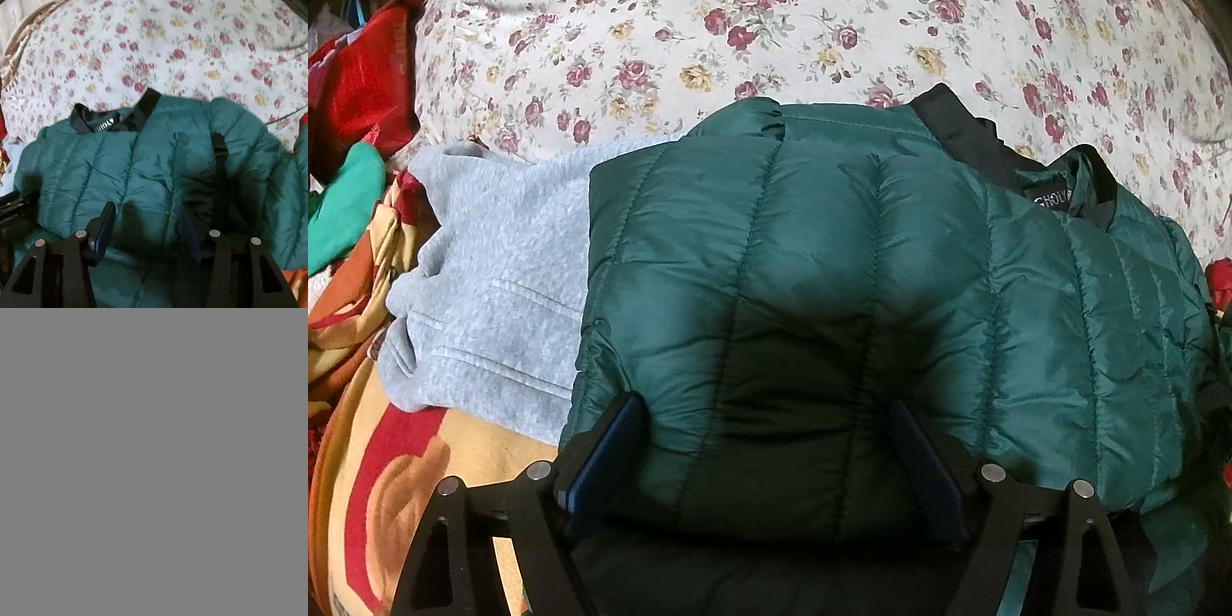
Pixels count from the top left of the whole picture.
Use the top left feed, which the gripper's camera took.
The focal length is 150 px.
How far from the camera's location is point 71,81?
293 mm

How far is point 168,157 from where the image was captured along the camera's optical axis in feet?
0.507

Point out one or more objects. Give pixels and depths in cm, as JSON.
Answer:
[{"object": "jacket", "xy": [120, 170], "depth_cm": 15.9}]

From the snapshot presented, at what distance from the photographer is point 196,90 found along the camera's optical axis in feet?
0.782

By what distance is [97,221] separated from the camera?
82 millimetres

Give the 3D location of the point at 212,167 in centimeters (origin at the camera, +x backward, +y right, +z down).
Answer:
(-14.3, 6.1, 1.3)

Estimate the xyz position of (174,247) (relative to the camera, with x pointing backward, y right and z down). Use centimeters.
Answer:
(-10.9, 1.9, 8.2)

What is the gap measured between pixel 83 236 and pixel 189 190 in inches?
3.90

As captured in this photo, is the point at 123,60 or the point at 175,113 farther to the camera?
the point at 123,60

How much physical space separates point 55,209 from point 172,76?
287 mm

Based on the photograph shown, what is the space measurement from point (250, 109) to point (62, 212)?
332 millimetres

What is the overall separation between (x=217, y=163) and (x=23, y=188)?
310 millimetres

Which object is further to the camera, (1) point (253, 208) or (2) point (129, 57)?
(2) point (129, 57)

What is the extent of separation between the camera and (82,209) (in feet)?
0.446

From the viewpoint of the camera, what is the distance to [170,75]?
0.811 ft

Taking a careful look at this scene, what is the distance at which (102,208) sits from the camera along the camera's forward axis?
137 millimetres

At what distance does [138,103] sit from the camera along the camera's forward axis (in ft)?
0.720

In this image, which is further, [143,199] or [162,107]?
[162,107]
